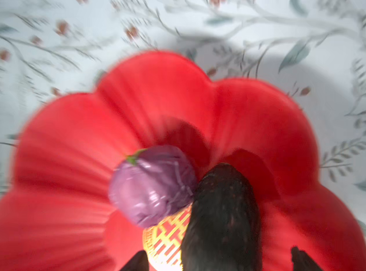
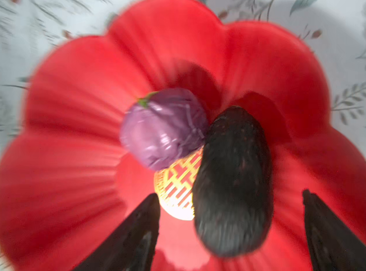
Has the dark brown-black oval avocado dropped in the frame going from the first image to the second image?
no
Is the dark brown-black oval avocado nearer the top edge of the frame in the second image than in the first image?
yes
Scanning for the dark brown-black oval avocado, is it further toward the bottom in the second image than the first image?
no
